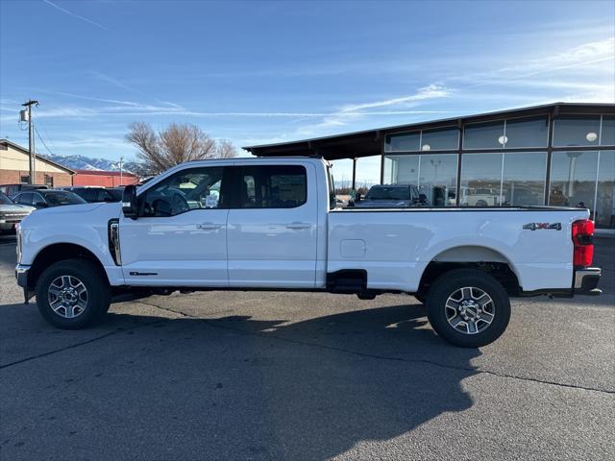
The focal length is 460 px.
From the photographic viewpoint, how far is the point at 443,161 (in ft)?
72.6

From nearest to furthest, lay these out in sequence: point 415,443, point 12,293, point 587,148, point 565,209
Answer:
point 415,443 < point 565,209 < point 12,293 < point 587,148

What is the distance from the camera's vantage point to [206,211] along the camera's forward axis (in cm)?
543

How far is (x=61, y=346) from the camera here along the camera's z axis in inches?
199

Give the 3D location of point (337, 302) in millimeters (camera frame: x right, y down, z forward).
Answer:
(476, 1125, 7227)

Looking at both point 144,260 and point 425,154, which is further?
point 425,154

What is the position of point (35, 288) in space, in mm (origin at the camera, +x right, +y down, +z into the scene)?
(-3443, 735, 5812)

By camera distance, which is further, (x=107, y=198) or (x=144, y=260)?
(x=107, y=198)

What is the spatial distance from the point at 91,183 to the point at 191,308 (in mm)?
73907

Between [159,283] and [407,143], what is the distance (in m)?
19.1

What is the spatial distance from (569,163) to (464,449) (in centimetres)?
2063

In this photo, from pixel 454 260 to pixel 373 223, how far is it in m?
1.03

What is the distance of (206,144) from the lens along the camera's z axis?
5597cm

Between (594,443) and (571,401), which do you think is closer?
(594,443)

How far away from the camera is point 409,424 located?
342 centimetres

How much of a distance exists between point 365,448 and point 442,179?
20.5m

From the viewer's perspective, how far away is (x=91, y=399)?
149 inches

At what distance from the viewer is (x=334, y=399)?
150 inches

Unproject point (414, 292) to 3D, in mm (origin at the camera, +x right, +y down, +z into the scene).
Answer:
(1225, 709, 5258)

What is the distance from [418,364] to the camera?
4633 millimetres

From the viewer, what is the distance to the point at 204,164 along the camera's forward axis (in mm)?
5590

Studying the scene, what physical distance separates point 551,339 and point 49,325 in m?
6.17

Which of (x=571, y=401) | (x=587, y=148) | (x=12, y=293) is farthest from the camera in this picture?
(x=587, y=148)
